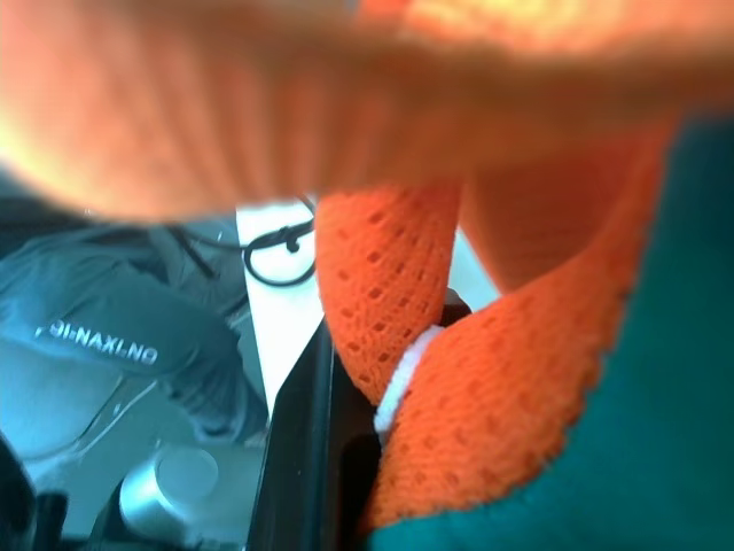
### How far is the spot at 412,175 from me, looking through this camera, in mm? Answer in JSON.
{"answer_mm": 63}

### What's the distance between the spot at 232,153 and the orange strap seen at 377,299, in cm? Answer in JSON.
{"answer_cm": 3.3}

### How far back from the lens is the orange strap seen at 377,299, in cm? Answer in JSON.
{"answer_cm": 6.1}

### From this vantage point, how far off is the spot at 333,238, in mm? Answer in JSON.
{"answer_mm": 65}

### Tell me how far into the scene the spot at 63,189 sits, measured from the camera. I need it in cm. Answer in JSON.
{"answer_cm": 8.8}

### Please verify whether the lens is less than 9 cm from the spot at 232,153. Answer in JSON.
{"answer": true}

